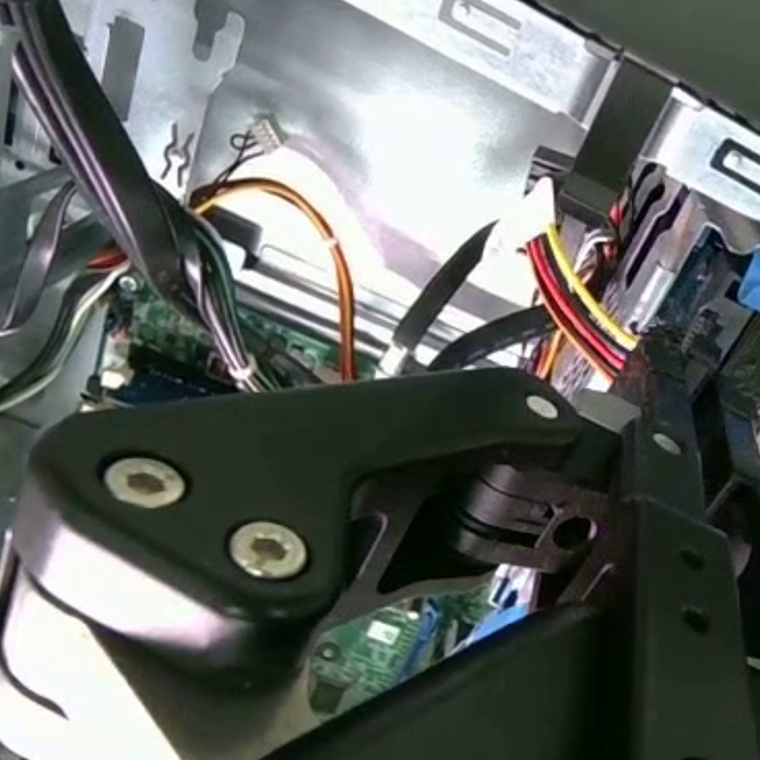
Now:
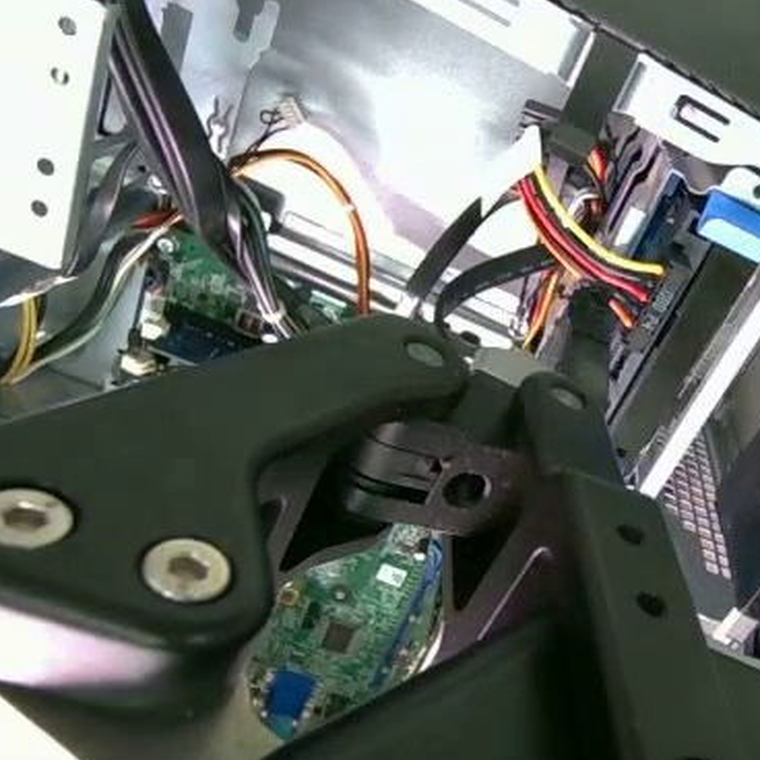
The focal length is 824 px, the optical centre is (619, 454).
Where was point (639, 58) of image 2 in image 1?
[672, 94]
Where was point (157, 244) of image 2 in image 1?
[119, 283]
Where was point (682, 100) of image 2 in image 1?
[726, 145]
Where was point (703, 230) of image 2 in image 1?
[746, 298]
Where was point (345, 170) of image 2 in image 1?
[328, 200]
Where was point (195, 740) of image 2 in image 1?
on the gripper
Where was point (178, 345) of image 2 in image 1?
[140, 395]
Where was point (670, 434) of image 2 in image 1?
hidden
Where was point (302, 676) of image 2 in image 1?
hidden
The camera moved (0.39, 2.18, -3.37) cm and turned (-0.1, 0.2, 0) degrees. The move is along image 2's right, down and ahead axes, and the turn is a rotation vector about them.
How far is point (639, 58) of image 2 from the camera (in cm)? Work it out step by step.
In image 1: (672, 94)
Lens distortion: small
With the camera's turn undone = (672, 94) rotated by (0.1, -0.2, 0) degrees = (669, 92)
Parallax in y = 92 - 58 = 34 px
Pixels from centre = 92 - 454 = -362 px
Depth = (focal length * move down - pixels from centre * move ahead) / parallax = (824 * 2.18 - (-362) * (-3.37)) / 34 = (1796.32 - 1219.94) / 34 = 576.38 / 34 = 17.0 cm
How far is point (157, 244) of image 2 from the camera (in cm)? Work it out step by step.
In image 1: (119, 283)
Lens distortion: small
With the camera's turn undone = (119, 283) rotated by (0.1, -0.2, 0) degrees = (115, 281)
Parallax in x = 115 - 157 = -42 px
Pixels from centre = 115 - 619 = -504 px
Depth = (focal length * move right - pixels from centre * move ahead) / parallax = (824 * 0.39 - (-504) * (-3.37)) / (-42) = (321.36 - 1698.48) / (-42) = -1377.12 / (-42) = 32.8 cm
